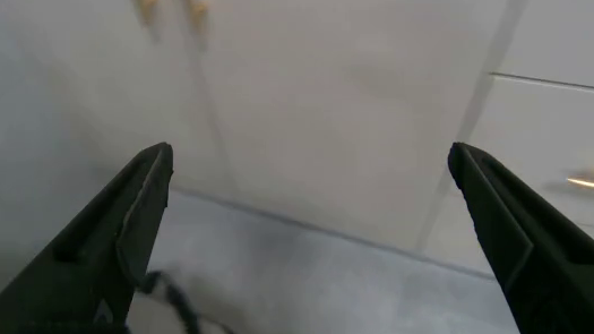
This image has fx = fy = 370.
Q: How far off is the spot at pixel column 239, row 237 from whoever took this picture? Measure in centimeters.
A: about 89.6 cm
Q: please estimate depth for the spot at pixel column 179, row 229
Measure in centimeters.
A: about 92.3 cm
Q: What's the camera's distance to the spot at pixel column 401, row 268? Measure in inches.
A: about 32.0 in
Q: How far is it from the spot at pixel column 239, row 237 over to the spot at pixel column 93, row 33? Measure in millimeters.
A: about 529 mm
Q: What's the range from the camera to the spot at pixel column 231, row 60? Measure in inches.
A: about 21.9 in
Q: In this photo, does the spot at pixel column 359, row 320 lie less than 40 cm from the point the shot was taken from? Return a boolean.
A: false
